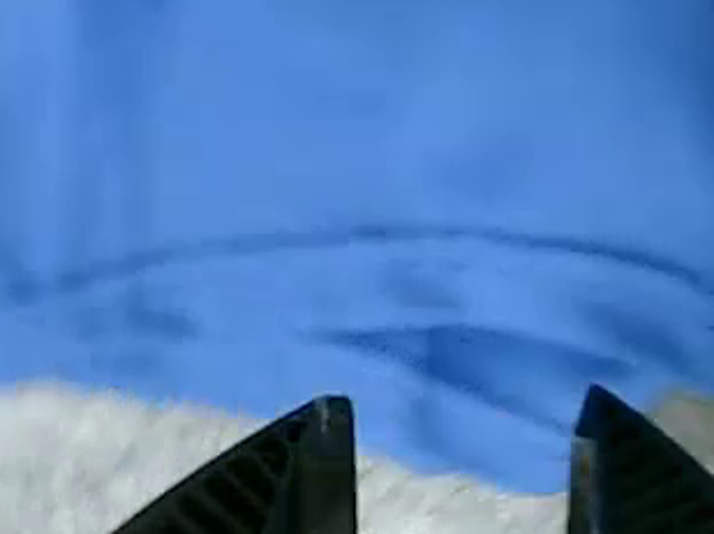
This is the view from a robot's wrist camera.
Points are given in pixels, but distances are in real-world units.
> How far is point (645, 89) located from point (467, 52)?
I get 3 cm.
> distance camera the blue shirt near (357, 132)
The blue shirt near (357, 132) sits about 20 cm away.
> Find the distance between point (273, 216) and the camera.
Depth: 21 cm.
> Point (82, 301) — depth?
It's about 21 cm away.
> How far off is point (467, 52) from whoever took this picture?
The depth is 19 cm.
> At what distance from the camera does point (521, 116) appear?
Around 19 cm.
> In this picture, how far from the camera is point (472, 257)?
Approximately 20 cm.
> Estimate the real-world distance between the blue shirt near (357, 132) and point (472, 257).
It comes to 3 cm.
